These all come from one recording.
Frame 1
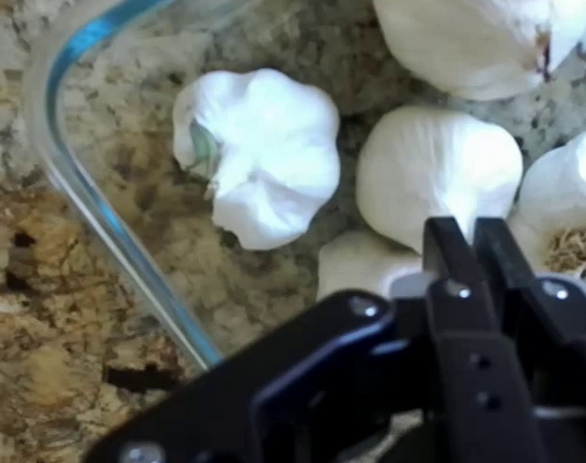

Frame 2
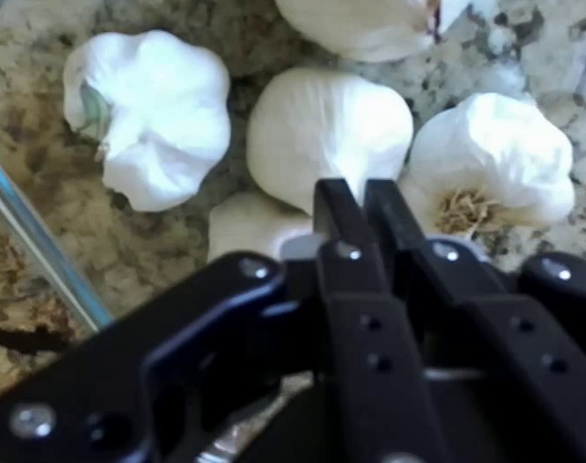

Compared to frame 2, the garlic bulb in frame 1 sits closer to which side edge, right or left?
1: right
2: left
1
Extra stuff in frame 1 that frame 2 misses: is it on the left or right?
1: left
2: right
1
